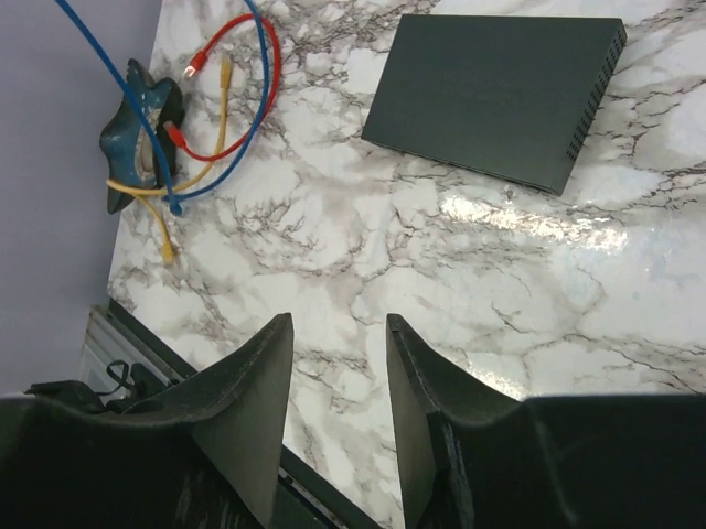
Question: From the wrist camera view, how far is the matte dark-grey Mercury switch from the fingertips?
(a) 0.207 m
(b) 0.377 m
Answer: (a)

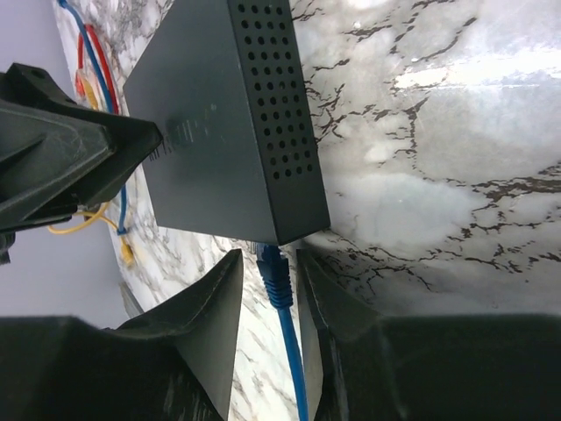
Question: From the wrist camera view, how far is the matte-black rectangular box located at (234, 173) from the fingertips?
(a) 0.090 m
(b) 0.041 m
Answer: (b)

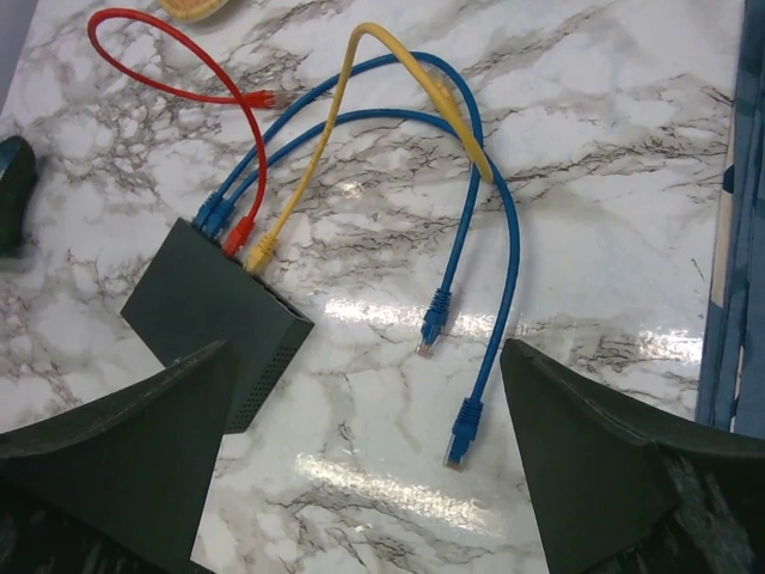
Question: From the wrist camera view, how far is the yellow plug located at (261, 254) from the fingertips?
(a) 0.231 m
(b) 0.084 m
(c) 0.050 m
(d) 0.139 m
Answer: (a)

